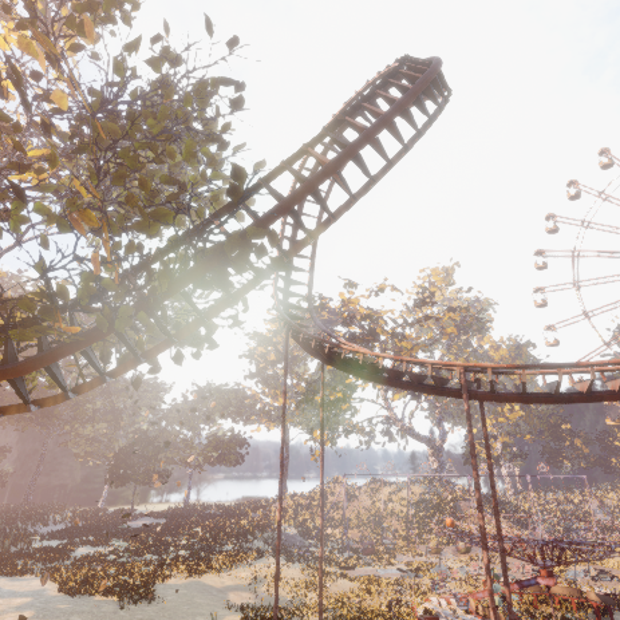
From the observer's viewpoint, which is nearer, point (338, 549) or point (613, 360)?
point (613, 360)

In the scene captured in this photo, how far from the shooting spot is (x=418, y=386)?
15.7 metres

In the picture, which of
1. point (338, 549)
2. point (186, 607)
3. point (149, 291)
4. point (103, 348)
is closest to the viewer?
point (149, 291)

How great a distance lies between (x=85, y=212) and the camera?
8089 millimetres

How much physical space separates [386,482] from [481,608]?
37.9 meters

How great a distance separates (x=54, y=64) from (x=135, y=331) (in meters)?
7.06

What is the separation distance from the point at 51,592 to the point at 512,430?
76.4 meters

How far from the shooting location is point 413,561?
112 ft

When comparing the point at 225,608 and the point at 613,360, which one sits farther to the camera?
the point at 225,608

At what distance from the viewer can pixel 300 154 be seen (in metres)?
12.4

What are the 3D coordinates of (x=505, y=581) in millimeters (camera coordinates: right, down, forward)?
(5922, 8109, 13650)

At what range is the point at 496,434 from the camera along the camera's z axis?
7988 cm

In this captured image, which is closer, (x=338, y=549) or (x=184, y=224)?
(x=184, y=224)

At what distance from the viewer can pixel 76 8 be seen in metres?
9.74

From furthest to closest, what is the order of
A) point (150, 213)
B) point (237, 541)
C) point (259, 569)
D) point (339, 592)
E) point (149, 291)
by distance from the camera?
point (237, 541) > point (259, 569) > point (339, 592) > point (149, 291) > point (150, 213)

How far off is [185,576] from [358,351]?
738 inches

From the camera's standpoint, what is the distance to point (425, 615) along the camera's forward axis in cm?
1963

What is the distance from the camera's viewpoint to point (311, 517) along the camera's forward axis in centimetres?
4986

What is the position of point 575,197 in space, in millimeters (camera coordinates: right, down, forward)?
(37238, -16022, 58140)

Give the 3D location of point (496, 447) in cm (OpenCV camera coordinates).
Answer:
(3417, 2475, 8050)

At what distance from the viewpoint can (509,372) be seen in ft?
49.7

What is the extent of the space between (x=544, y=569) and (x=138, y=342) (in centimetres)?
2084

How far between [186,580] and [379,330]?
29.4 m
